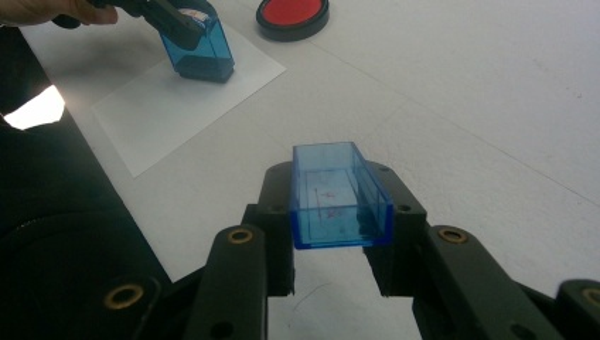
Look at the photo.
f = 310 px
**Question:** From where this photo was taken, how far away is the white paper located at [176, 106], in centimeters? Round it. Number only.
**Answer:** 26

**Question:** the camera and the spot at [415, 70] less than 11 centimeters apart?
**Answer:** no

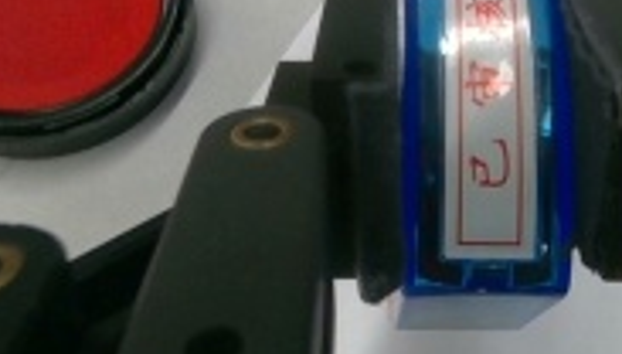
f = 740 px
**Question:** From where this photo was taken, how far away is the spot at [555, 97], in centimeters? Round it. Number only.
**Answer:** 9

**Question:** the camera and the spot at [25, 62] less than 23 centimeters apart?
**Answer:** yes

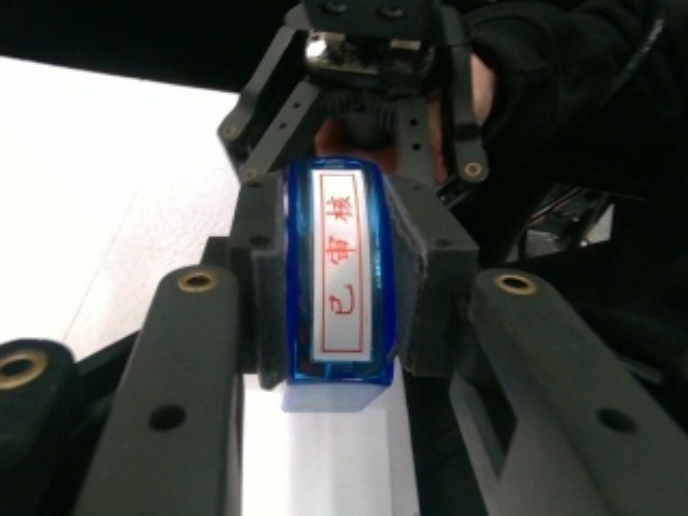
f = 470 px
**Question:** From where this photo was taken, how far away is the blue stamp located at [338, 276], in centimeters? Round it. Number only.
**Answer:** 9

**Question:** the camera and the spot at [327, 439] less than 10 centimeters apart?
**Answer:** no

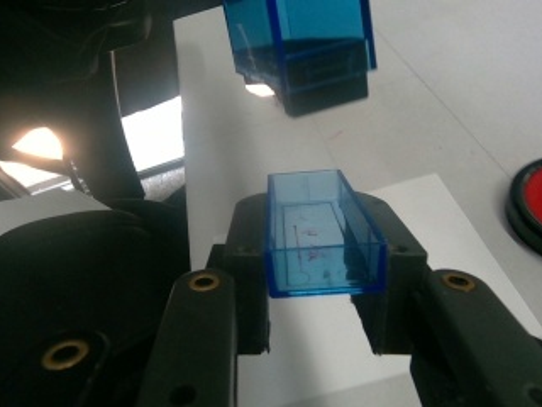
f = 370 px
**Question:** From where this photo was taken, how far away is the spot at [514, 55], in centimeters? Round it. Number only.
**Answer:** 28

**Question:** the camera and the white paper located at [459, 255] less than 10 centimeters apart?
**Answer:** no

